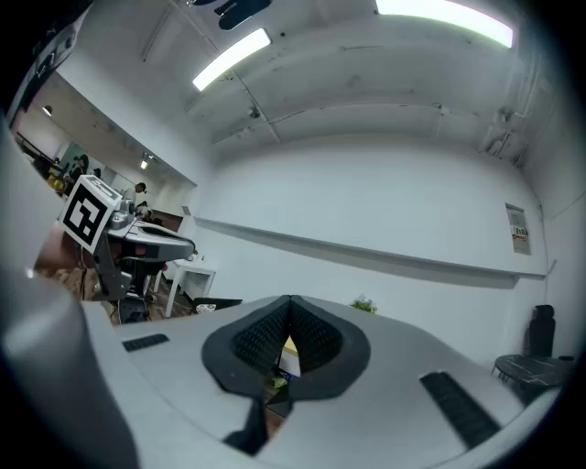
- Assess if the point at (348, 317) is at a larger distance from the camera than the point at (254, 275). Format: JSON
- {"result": false}
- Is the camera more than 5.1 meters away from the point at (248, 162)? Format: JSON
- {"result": false}
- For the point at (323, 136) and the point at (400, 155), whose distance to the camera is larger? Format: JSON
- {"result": "point at (323, 136)"}
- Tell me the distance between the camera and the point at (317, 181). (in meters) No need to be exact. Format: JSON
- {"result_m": 1.5}
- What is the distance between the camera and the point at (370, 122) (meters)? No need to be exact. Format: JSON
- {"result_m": 1.4}
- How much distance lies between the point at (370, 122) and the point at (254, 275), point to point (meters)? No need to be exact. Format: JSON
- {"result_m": 2.5}
